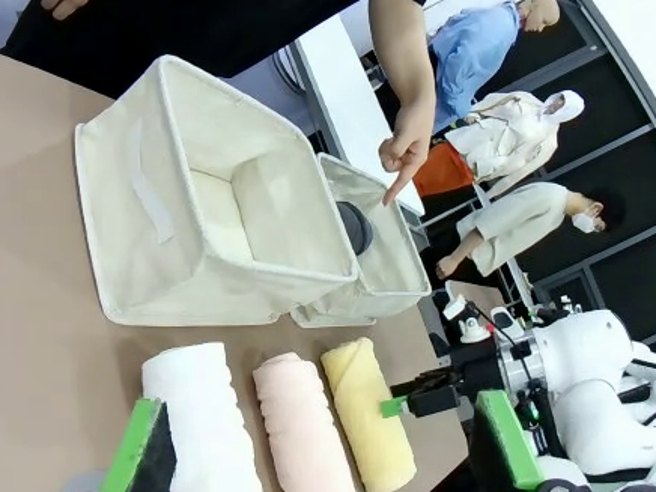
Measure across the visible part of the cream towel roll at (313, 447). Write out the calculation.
Actual size ≈ 7.4 cm
Edges: (274, 461), (340, 439)
Size in pixels = √((340 - 274)² + (461 - 439)²) = 70 px
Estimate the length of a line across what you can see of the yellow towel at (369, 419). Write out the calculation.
Actual size ≈ 20.6 cm
Edges: (343, 346), (395, 489)
Size in pixels = √((395 - 343)² + (489 - 346)²) = 152 px
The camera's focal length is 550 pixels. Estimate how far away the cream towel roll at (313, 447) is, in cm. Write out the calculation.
Distance from the camera = focal length · actual size / size in pixels = 550 · 7.4 / 70 = 58.1 cm
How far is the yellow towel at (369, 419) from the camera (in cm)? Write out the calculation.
Distance from the camera = focal length · actual size / size in pixels = 550 · 20.6 / 152 = 74.5 cm
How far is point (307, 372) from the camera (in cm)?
58.8
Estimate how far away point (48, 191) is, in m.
0.461
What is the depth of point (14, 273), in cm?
39.5
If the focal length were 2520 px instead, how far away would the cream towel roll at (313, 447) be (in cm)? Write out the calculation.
Distance from the camera = focal length · actual size / size in pixels = 2520 · 7.4 / 70 = 266.4 cm
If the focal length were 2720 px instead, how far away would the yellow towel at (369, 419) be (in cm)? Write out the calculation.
Distance from the camera = focal length · actual size / size in pixels = 2720 · 20.6 / 152 = 368.6 cm
